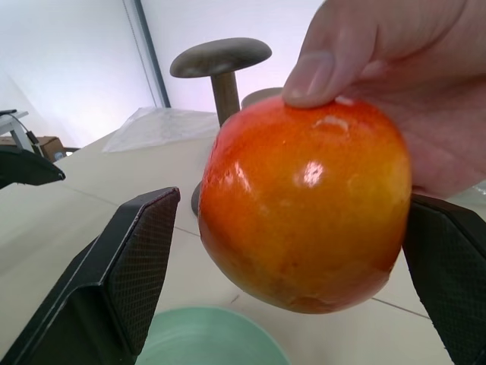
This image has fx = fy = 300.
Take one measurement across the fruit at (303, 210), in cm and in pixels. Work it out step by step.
Real size ≈ 6.1 cm
Edge pixels: (297, 311), (311, 109)
Size in the image = sqrt((311 - 297)^2 + (311 - 109)^2) = 202 px
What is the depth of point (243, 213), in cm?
8.0
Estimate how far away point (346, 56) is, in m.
0.081
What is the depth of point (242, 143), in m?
0.084
